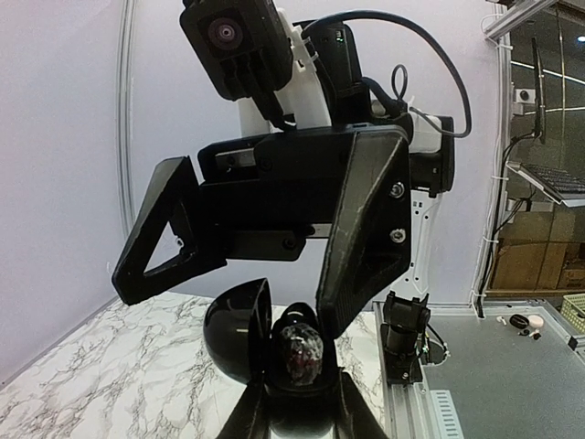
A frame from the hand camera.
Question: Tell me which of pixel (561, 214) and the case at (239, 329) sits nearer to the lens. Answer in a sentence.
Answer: The case at (239, 329) is the nearer one.

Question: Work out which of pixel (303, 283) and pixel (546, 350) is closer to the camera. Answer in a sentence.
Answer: Pixel (546, 350) is in front.

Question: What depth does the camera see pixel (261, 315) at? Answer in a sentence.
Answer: Its depth is about 89mm.

